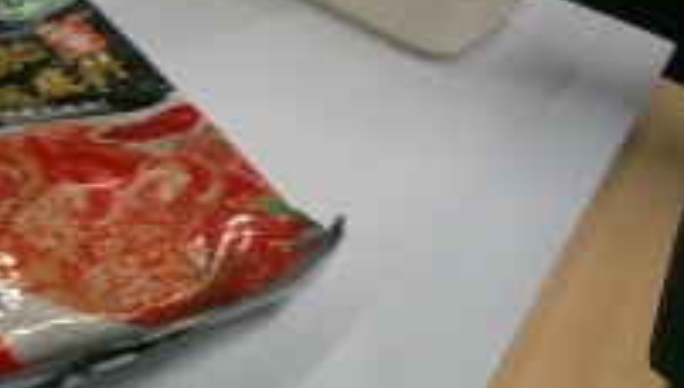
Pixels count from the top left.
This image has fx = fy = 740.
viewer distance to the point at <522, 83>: 435 mm
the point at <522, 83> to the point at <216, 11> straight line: 176 mm
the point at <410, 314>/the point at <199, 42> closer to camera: the point at <410, 314>
